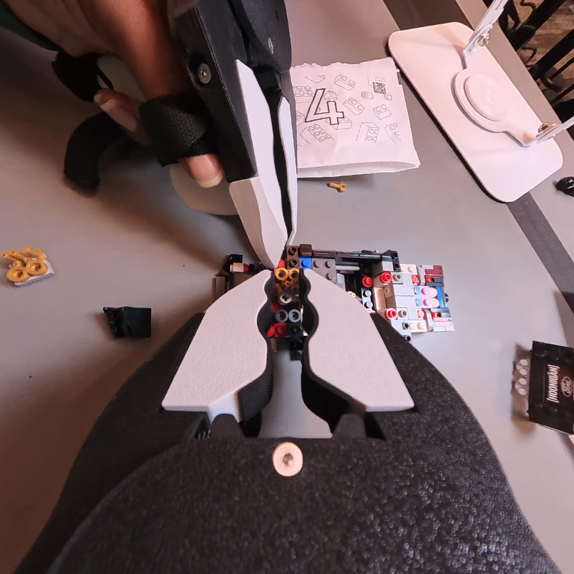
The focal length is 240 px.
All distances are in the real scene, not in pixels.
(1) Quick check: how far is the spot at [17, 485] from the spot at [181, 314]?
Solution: 102 mm
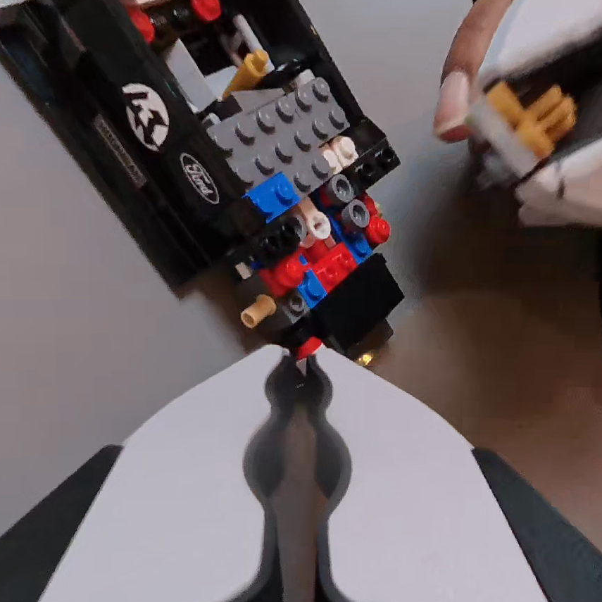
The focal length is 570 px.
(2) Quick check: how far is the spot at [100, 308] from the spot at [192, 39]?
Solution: 80 mm
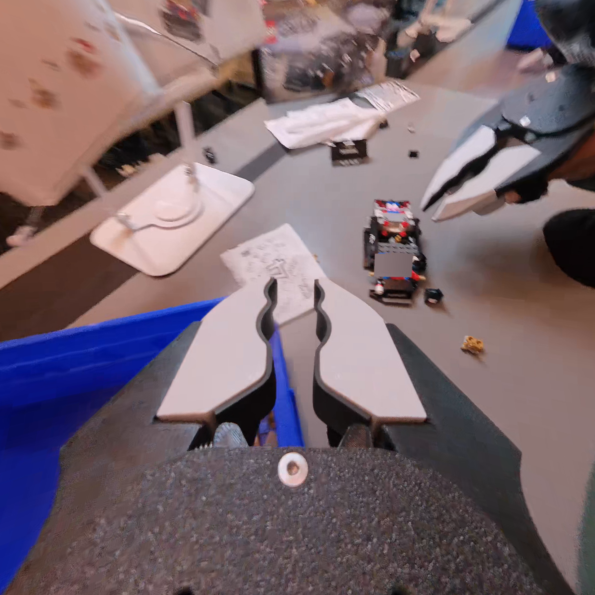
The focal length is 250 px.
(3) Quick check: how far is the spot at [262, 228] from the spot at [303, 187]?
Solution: 111 mm
